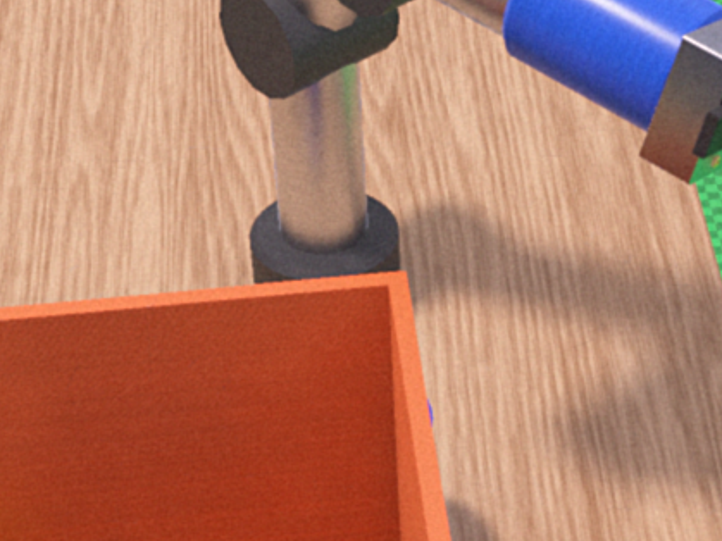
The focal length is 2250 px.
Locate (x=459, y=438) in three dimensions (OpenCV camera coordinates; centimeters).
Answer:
(5.0, 8.6, 115.4)

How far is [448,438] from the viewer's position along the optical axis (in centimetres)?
115.5

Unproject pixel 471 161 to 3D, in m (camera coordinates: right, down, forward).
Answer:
(0.066, -0.065, 1.339)

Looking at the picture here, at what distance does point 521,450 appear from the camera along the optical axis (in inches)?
45.09

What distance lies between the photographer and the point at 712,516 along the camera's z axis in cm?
110.3

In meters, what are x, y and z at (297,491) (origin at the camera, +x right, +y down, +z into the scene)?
(-0.028, 0.096, 0.976)

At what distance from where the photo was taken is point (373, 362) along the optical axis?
3.060 feet

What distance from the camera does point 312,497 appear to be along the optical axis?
978mm

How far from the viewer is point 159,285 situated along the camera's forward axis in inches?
49.65

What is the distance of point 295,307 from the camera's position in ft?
2.987

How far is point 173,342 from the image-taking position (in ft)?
3.005

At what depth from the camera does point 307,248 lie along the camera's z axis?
121.9 centimetres
